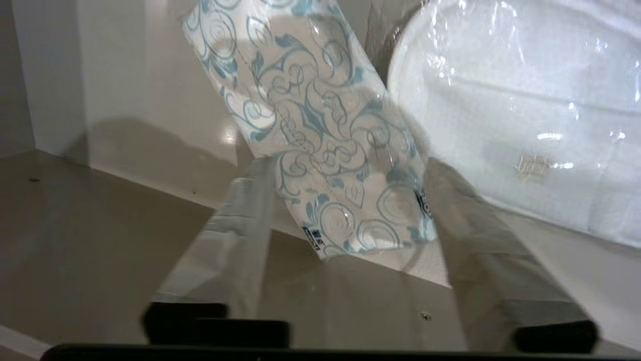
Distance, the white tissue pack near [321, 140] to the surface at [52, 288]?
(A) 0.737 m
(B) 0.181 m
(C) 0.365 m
B
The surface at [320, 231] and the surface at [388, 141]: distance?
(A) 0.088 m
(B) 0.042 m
A
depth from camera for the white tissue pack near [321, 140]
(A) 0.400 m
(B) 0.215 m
B
